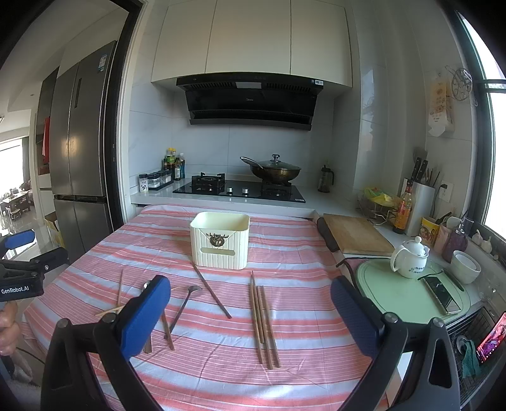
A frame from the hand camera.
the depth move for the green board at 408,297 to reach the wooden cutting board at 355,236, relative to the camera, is farther
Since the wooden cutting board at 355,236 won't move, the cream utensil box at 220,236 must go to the right in the image to meet it.
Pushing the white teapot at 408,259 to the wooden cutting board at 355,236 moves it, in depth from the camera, farther
